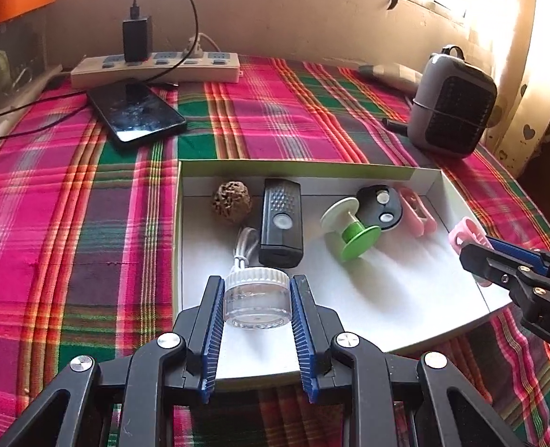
<question>Can you tell how far the brown walnut at x=232, y=196 is from the camera (centimeters)? No need to be exact. Don't use digits.</question>
<answer>Nineteen centimetres.</answer>
<question>What's the camera's distance to the shallow white tray at x=437, y=177 (centimeters)? No need to be exact. Don't use digits.</question>
<answer>Twenty-six centimetres.</answer>
<question>distance camera the black phone at x=136, y=113
Measure in centimeters. No need to be exact. Don't use digits.</question>
<answer>Twenty-seven centimetres.</answer>
<question>Please report the distance between the lens and the black oval fob at x=380, y=208. Measure in centimeters. No need to be exact. Don't use digits.</question>
<answer>Twenty-two centimetres.</answer>
<question>Could you estimate how far the white USB plug at x=245, y=246 is from the camera (centimeters)? No need to be exact. Don't use digits.</question>
<answer>Nineteen centimetres.</answer>
<question>Can you see whether the black remote at x=280, y=222 or the white power strip at x=157, y=68 is farther from the camera?</question>
<answer>The white power strip.</answer>
<question>Depth reading at the pink-and-green plaid tablecloth at x=67, y=196 (centimeters)? No need to be exact. Don't use digits.</question>
<answer>Nineteen centimetres.</answer>
<question>The surface at x=198, y=390 or the green-and-white spool at x=352, y=229: which one is nearer the camera?</question>
<answer>The surface at x=198, y=390.</answer>
